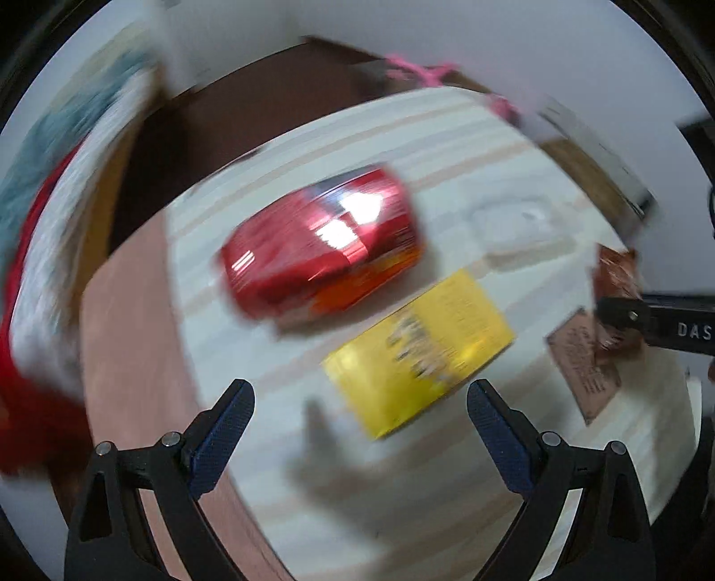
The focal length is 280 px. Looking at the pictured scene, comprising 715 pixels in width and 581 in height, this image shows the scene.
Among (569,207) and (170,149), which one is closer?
(569,207)

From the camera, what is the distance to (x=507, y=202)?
8.12 inches

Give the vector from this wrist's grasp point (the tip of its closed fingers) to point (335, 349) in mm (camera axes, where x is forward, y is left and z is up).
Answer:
(49, 16, 4)

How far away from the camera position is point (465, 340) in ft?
0.538

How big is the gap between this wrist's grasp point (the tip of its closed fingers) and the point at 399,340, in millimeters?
45

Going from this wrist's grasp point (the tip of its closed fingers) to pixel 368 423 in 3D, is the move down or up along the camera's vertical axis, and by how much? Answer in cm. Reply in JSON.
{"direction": "down", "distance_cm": 3.6}

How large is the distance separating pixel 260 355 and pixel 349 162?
189 mm

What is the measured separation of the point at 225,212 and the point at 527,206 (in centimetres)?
28.3

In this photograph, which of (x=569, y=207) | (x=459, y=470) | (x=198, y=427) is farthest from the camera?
(x=569, y=207)

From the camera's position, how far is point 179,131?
1.142 meters

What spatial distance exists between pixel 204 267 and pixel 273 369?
11.5 cm

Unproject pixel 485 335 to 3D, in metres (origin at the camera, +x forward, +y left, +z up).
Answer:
(0.164, -0.081, -0.021)

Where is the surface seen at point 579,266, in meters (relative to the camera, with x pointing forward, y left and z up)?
(0.180, -0.190, 0.032)

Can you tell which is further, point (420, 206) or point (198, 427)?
point (420, 206)

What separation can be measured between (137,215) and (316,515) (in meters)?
1.345

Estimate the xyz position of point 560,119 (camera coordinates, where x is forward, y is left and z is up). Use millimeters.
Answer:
(470, -547, 501)

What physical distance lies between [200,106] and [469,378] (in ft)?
6.765

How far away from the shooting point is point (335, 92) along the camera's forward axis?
1.042m

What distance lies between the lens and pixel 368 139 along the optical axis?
9.73 inches

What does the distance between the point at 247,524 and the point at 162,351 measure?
157 millimetres

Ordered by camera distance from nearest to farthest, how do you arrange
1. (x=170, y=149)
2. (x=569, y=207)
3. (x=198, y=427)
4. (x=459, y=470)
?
1. (x=198, y=427)
2. (x=459, y=470)
3. (x=569, y=207)
4. (x=170, y=149)

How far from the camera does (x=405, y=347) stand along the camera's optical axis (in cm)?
16.5

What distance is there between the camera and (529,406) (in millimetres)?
151

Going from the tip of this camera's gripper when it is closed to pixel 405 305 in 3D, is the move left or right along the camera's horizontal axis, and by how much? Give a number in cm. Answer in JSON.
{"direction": "right", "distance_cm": 2.9}

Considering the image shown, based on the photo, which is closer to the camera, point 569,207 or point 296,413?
point 296,413

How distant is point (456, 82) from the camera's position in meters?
0.708

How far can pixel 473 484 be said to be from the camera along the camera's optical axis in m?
0.139
